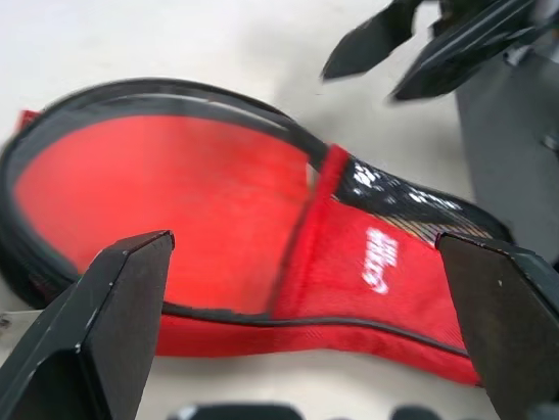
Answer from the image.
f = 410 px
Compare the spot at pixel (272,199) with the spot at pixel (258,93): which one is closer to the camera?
spot at pixel (272,199)
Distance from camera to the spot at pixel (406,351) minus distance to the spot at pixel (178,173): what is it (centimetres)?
-5.1
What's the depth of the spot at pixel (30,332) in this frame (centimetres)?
6.1
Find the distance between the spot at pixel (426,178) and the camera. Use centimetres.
29.4
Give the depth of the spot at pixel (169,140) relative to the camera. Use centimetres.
23.8
